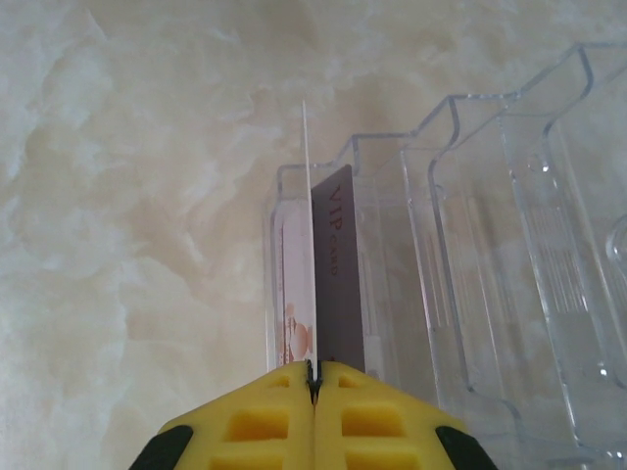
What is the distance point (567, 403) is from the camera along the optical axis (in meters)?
0.167

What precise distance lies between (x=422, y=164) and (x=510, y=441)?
0.130 metres

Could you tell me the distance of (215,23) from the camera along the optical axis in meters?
0.205

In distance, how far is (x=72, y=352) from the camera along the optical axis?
14.7cm

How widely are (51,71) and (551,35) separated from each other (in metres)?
0.284

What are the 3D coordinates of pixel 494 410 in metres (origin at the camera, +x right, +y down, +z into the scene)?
(0.076, 0.073, 0.161)

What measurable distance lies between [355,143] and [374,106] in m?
0.026

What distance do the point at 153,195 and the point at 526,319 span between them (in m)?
0.179

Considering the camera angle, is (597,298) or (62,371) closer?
(62,371)

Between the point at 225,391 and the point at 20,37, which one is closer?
the point at 225,391

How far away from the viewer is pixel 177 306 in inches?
6.19

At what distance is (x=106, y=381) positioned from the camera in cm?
14.5

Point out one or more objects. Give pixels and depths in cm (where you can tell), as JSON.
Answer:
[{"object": "mauve VIP card", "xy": [338, 264], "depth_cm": 12.7}, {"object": "white picture card", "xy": [289, 304], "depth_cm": 15.0}, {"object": "clear stepped stand", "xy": [470, 264]}, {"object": "thin pale card", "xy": [310, 245]}]

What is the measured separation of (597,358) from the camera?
0.175m

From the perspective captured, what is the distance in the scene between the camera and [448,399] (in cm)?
16.0

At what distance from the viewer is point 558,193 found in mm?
201

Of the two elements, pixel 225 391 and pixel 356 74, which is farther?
pixel 356 74

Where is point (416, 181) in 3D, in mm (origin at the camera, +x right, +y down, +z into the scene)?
(51, -29, 191)
